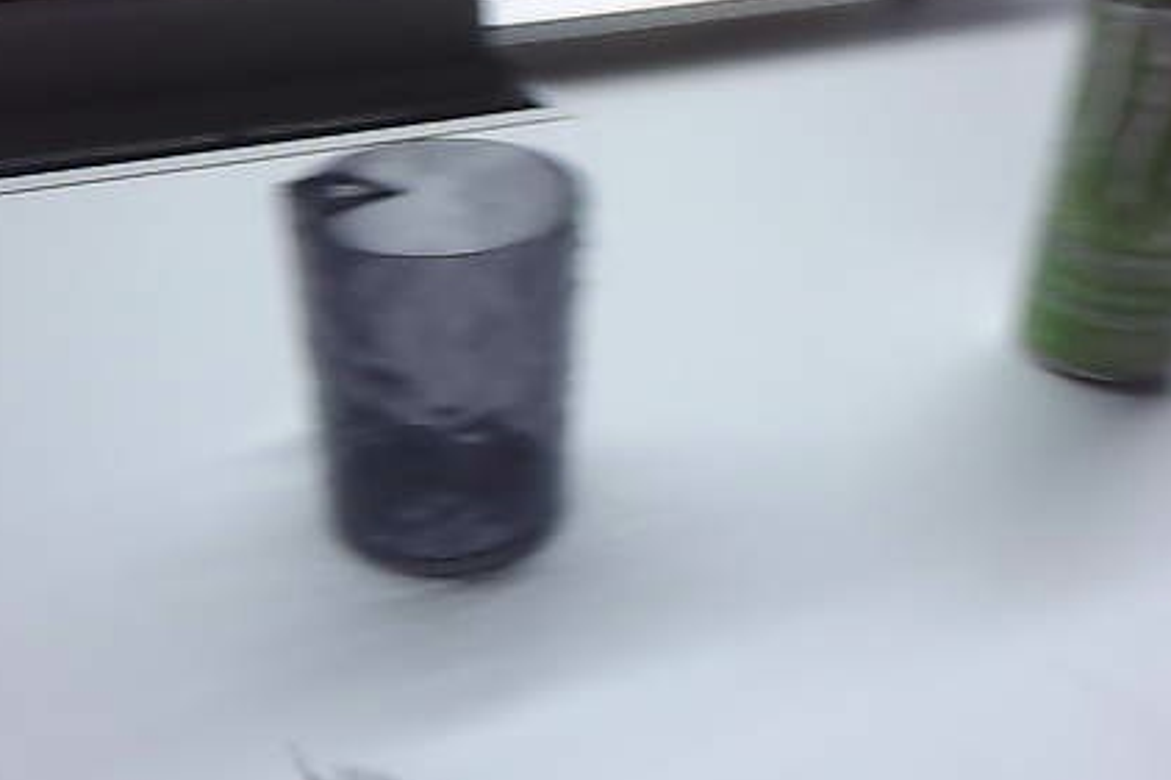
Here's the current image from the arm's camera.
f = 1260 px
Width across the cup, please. 6.7 centimetres
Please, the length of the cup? 12.3 centimetres
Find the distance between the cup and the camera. 30.7 centimetres
